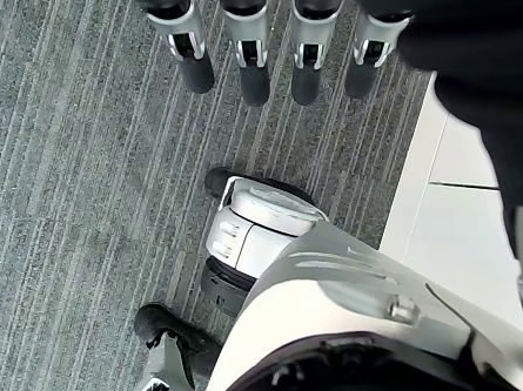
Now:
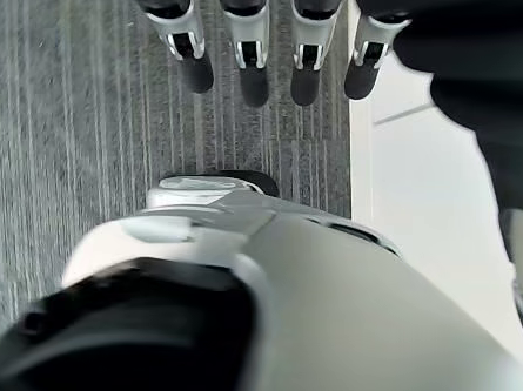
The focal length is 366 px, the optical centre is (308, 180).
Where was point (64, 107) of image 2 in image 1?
[144, 73]
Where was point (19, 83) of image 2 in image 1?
[111, 38]
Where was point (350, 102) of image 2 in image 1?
[409, 152]
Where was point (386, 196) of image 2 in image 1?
[419, 257]
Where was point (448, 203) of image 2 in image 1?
[487, 293]
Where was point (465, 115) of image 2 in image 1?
on the gripper
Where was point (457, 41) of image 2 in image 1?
on the gripper
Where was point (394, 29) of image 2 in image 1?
on the gripper
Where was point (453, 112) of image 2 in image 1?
on the gripper
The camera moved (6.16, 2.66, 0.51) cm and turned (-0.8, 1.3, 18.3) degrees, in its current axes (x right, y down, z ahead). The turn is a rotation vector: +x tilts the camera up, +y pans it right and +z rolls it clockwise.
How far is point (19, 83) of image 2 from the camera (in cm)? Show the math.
Same point in image 1: (111, 38)
Lens distortion: small
Corrected for the turn = (111, 38) rotated by (0.8, -1.3, -18.3) degrees = (63, 102)
Parallax in x = 63 − 19 = 44 px
Pixels from centre = 63 − 308 = -245 px
Depth = (focal length × move right − pixels from centre × move ahead) / parallax = (366 × 6.16 − (-245) × 0.51) / 44 = (2254.56 − (-124.95)) / 44 = 2379.51 / 44 = 54.1 cm
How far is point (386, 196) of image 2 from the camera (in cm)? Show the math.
Same point in image 1: (419, 257)
Lens distortion: small
Corrected for the turn = (419, 257) rotated by (0.8, -1.3, -18.3) degrees = (427, 214)
Parallax in x = 427 − 386 = 41 px
Pixels from centre = 427 − 308 = 119 px
Depth = (focal length × move right − pixels from centre × move ahead) / parallax = (366 × 6.16 − 119 × 0.51) / 41 = (2254.56 − 60.69) / 41 = 2193.87 / 41 = 53.5 cm
